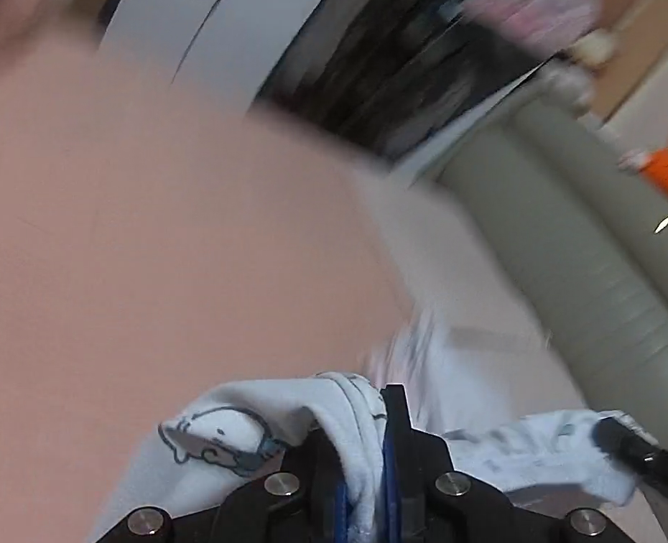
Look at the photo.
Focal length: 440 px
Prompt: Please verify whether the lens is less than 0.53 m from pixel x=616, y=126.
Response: No.

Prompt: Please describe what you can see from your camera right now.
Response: A black gripper at the bottom of the view is holding a pale cloth printed with a cartoon character, and another black gripper part at the right edge is by another stretch of pale cloth. Behind them is a wide peachy-pink surface, with a padded grey-green panel running along the right. The background is tilted and partly blurred, with a dark area and some pink and orange things near the top and right.

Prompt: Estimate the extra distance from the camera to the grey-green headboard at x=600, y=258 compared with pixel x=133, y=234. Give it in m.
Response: Approximately 0.350 m.

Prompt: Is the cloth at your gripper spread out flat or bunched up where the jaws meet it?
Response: Bunched up

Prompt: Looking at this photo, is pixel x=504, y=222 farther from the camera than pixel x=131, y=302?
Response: Yes.

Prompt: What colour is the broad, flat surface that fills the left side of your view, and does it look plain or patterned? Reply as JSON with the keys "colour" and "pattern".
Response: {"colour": "peachy pink", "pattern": "plain"}

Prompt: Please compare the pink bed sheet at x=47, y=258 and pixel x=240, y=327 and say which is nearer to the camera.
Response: The pink bed sheet at x=47, y=258.

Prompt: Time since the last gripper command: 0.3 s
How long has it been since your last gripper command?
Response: 0.3 s

